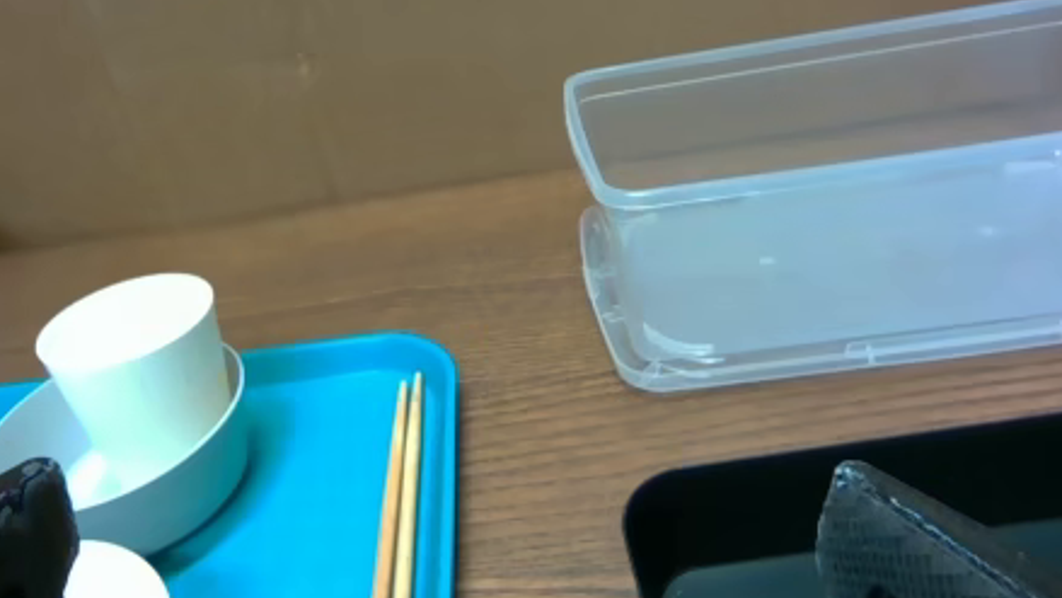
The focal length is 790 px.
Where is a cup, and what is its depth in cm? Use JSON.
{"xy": [129, 347], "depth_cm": 34.1}
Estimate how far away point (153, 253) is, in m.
0.636
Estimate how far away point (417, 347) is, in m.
0.418
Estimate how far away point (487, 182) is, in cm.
63.2
